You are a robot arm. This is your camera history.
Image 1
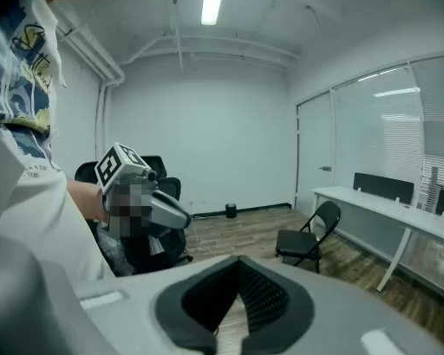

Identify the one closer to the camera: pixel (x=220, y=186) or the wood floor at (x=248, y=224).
wood floor at (x=248, y=224)
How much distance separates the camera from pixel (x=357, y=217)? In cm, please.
119
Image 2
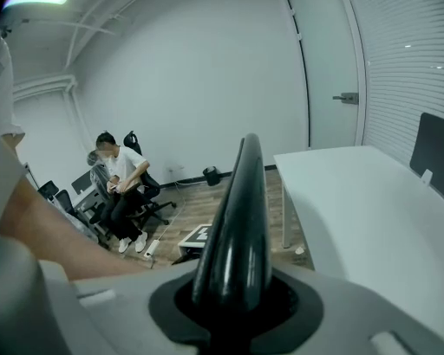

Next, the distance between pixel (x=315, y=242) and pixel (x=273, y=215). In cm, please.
109
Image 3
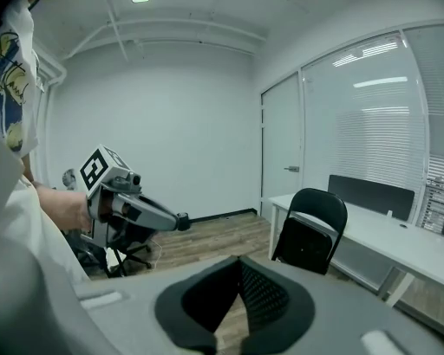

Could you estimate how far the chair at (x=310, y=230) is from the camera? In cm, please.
69
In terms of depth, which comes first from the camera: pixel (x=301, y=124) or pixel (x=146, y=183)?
pixel (x=301, y=124)
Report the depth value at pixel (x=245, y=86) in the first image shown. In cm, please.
251
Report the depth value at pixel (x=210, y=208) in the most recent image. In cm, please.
236
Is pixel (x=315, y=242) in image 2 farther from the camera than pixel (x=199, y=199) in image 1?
No.
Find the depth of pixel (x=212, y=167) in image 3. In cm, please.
229
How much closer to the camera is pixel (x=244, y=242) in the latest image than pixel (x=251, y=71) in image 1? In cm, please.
84
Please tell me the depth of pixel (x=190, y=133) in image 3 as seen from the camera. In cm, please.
214
